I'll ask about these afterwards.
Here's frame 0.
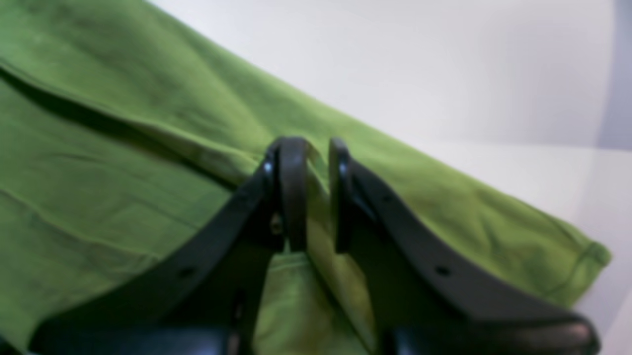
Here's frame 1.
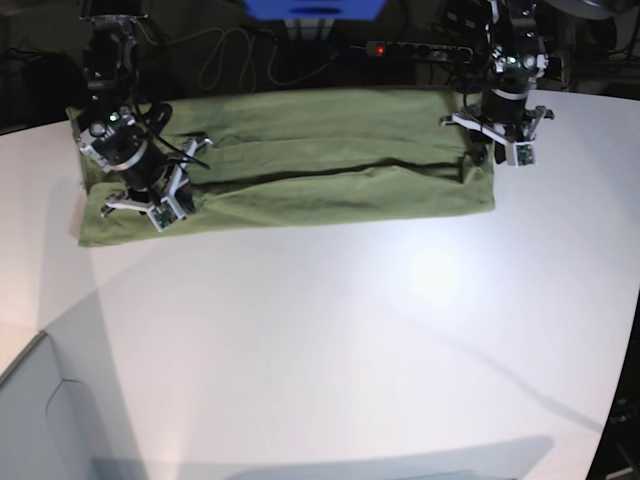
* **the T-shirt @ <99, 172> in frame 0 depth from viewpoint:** 0.145 m
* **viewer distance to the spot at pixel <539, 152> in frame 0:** 0.205 m
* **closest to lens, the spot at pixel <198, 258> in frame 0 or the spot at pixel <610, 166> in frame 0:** The spot at pixel <198, 258> in frame 0
